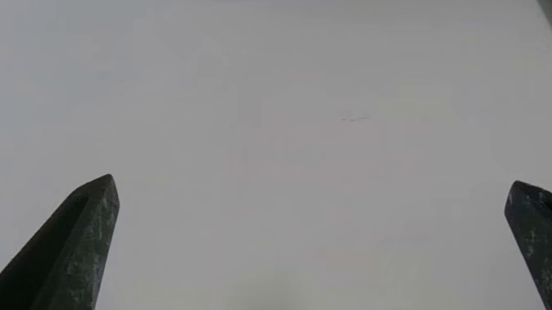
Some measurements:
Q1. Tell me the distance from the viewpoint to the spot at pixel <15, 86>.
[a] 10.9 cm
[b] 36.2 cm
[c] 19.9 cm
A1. [b] 36.2 cm

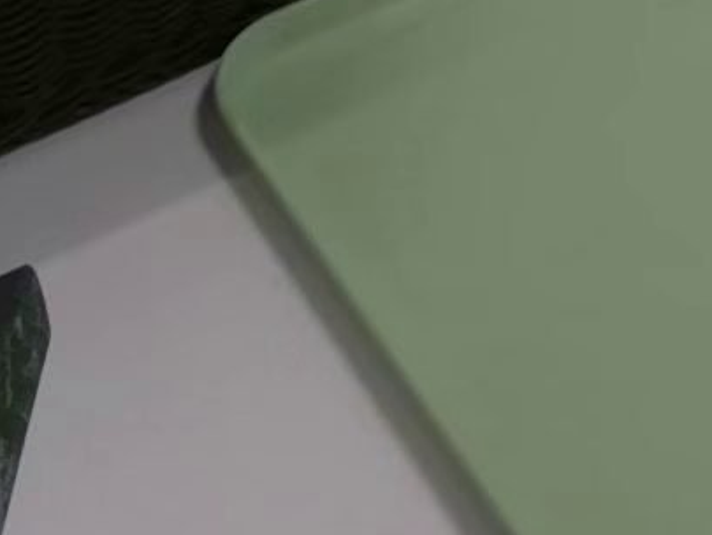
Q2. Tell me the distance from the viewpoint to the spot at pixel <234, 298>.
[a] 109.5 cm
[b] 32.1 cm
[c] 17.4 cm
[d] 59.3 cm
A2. [b] 32.1 cm

